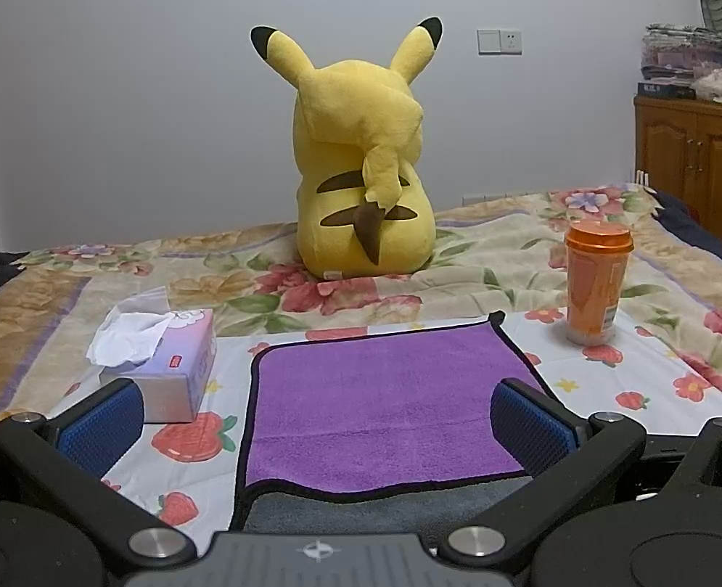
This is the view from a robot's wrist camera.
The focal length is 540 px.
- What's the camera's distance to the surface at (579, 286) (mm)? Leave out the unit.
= 582
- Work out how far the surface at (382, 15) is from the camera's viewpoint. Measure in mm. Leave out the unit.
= 1677
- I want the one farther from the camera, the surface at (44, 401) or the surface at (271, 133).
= surface at (271, 133)
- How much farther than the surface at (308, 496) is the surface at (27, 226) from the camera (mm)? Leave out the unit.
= 1397
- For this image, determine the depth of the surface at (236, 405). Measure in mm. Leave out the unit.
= 526
